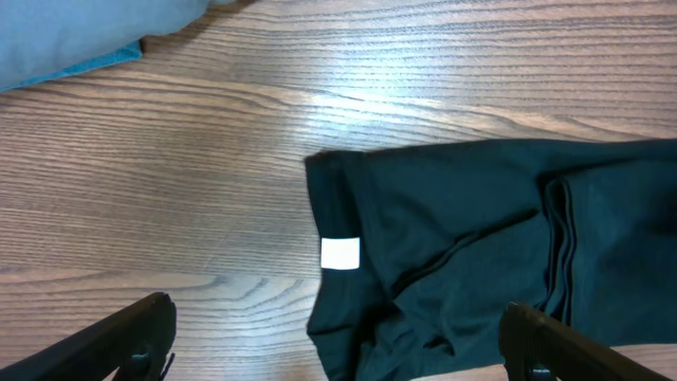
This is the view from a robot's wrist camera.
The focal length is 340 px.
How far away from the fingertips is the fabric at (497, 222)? 253 mm.
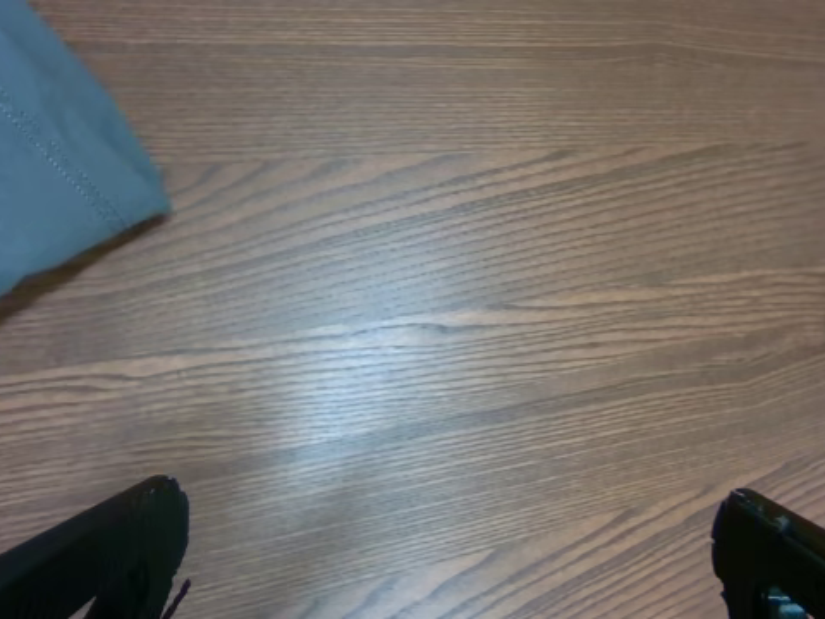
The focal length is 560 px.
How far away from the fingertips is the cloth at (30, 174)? 305 mm.
